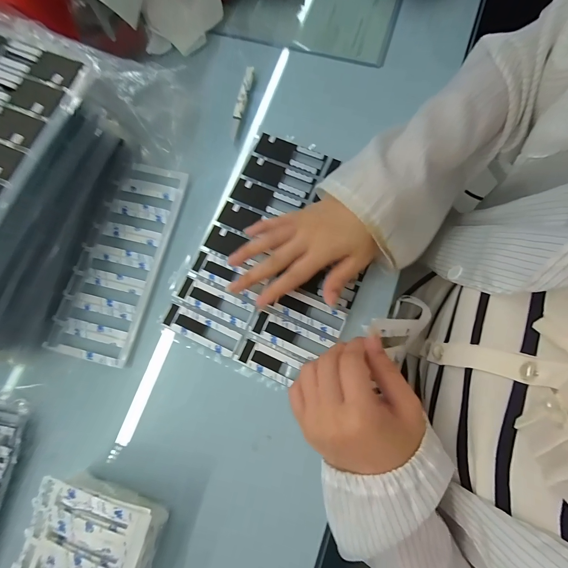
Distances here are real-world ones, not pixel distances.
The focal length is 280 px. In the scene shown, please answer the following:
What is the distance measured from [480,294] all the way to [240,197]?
26.5 centimetres

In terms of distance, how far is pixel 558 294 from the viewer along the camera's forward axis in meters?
0.196

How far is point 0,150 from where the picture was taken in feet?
0.810

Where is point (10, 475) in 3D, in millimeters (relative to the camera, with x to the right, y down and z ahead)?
(-269, 190, 278)

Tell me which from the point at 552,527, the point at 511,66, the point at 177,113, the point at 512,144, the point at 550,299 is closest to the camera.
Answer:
the point at 552,527

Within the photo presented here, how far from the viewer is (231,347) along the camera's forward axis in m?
0.296

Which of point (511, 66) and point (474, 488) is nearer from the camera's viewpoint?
point (474, 488)

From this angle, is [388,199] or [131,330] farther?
[131,330]

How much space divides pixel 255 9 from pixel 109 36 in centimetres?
20.2

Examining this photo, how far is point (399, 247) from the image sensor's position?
0.278 meters

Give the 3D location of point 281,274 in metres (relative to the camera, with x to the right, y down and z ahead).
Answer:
(-0.002, -0.009, 0.275)

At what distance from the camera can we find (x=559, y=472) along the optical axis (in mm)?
159

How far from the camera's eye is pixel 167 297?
0.311 m

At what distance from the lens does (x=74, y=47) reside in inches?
12.29

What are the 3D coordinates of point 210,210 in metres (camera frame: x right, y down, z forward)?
(-0.086, -0.086, 0.335)

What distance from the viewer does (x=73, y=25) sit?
0.354 m

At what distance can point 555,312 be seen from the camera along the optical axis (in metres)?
0.196

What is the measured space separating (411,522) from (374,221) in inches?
8.79

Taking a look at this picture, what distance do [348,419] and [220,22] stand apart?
515 millimetres

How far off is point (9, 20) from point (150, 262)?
0.978ft

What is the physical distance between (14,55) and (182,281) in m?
0.255

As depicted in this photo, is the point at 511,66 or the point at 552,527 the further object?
the point at 511,66

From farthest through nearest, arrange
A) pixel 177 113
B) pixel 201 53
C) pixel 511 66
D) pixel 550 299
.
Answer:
pixel 201 53 > pixel 177 113 > pixel 511 66 > pixel 550 299
